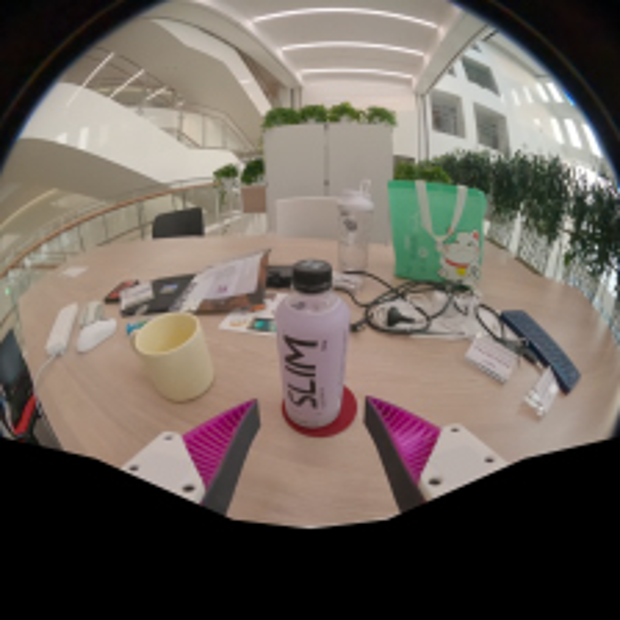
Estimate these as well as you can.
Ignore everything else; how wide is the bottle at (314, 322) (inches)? 2.2 in.
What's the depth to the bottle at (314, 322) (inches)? 7.0 in.
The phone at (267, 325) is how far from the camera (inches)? 16.6 in.
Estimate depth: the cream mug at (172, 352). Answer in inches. 9.2 in.
